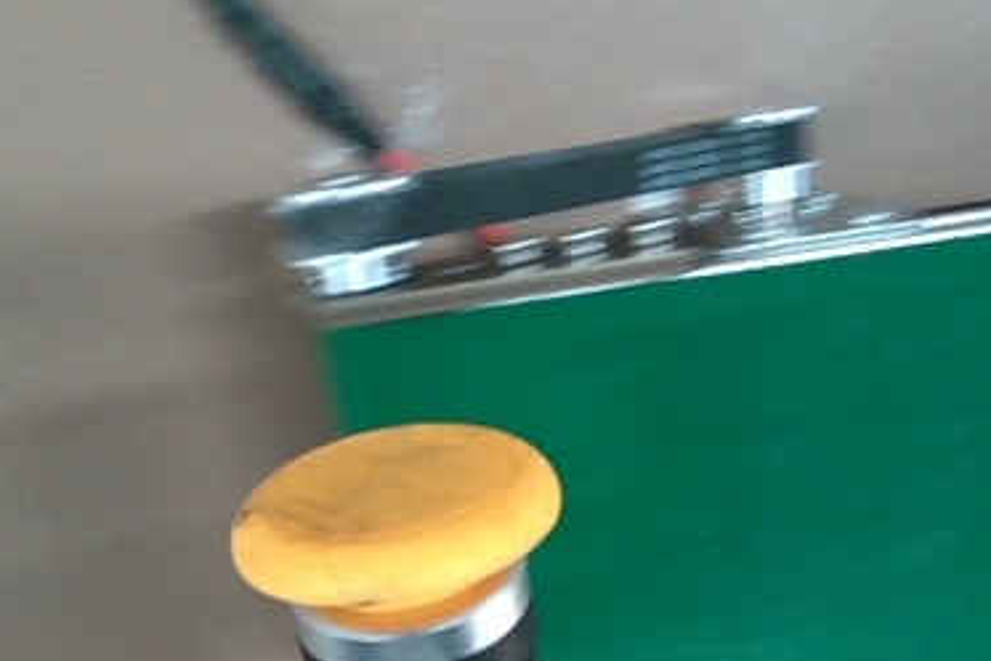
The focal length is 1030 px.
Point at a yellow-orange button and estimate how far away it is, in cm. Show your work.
Location: (378, 524)
Edge pixels: (235, 520), (553, 520)
Size in pixels = 553 - 235 = 318 px
Actual size ≈ 3.6 cm
Distance from the camera = focal length * actual size / size in pixels = 1030 * 3.6 / 318 = 11.7 cm
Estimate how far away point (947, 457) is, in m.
0.240
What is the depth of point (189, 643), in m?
0.298
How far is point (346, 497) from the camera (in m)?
0.121
